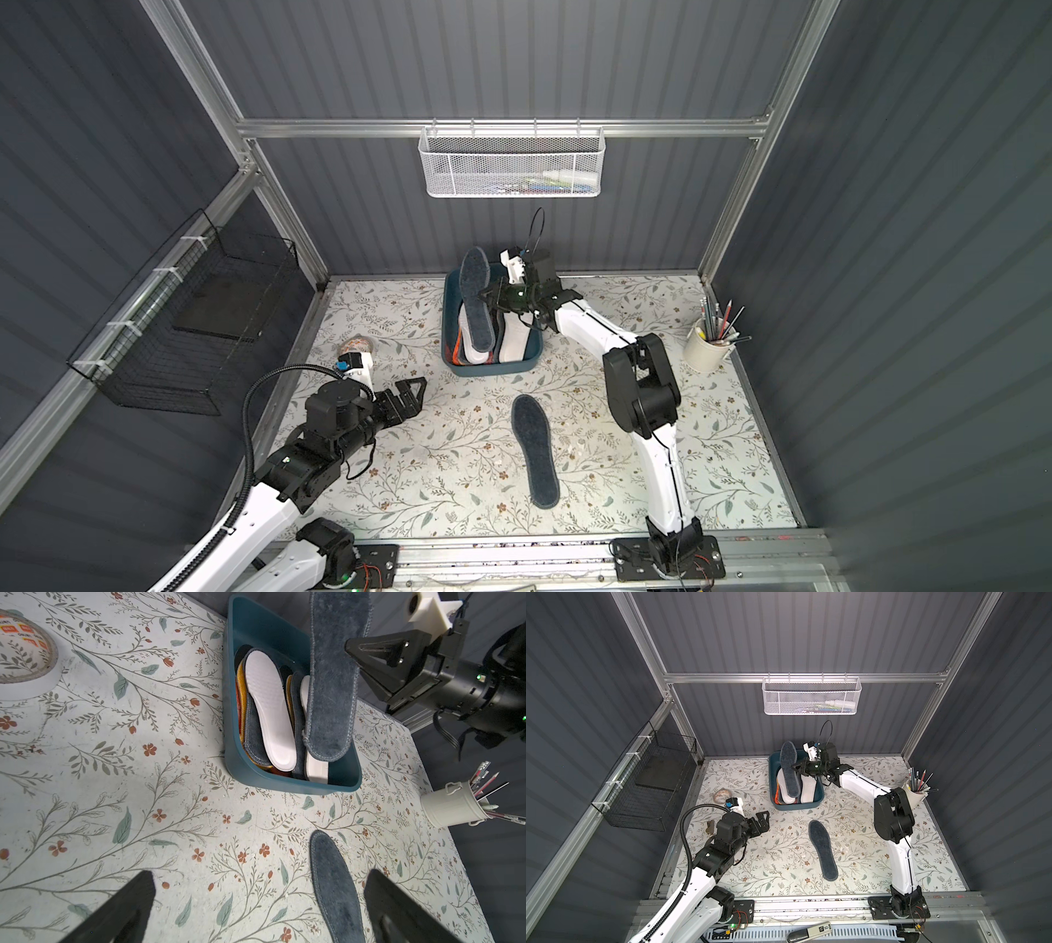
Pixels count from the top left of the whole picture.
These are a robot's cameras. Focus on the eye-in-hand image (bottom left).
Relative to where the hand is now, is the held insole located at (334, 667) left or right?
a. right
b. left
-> a.
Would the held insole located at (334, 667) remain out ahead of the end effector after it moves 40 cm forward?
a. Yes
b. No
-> b.
